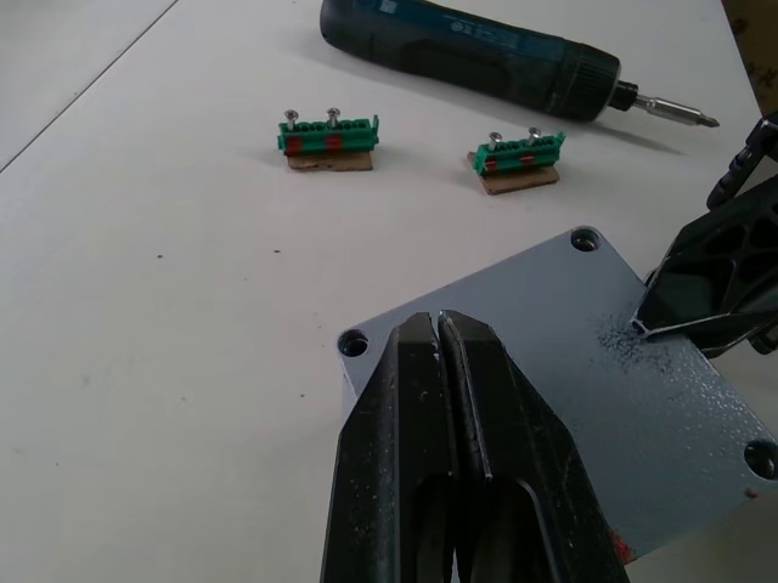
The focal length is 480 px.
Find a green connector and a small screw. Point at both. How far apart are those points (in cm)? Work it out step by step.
Green connector: pixel (499, 157), depth ≈ 22.7 cm
Small screw: pixel (289, 114), depth ≈ 21.8 cm
Gap across the image ≈ 9.9 cm
Depth gap = 22.7 - 21.8 = 0.9 cm
Straight-line distance = √(gap across the image² + depth gap²) = √(9.9² + 0.9²) = 9.9 cm
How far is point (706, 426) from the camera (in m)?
0.103
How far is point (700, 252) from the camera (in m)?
0.115
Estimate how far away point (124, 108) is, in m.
0.237
